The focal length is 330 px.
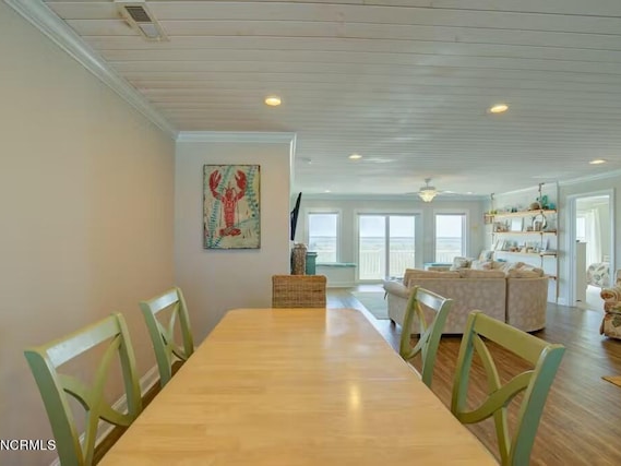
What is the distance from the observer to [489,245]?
843cm

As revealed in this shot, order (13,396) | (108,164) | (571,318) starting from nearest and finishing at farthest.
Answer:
(13,396), (108,164), (571,318)

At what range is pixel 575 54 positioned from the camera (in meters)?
1.88

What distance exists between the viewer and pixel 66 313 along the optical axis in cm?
170

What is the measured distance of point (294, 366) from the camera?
1.18m

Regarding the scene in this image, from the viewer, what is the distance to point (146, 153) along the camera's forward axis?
266 centimetres

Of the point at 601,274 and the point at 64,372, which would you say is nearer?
the point at 64,372

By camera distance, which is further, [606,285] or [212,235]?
[606,285]

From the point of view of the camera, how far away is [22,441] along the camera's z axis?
56.1 inches

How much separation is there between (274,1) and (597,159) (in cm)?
506

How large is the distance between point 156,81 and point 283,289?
5.47 ft

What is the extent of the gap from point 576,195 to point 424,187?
102 inches

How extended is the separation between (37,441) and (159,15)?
209cm

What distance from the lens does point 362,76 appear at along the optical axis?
213cm

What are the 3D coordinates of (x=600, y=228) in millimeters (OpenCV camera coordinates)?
(7460, -110, 8573)

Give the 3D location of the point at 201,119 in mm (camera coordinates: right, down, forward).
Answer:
(-989, -1026, 2919)

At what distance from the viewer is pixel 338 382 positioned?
1.06m

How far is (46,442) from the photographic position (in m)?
1.55

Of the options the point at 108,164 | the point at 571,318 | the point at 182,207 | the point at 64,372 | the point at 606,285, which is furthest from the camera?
the point at 606,285

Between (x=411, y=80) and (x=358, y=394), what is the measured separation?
200cm

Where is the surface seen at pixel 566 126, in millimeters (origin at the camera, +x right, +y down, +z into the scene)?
(2397, -1000, 3111)

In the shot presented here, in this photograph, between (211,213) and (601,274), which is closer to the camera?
(211,213)

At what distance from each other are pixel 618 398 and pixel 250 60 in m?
3.64
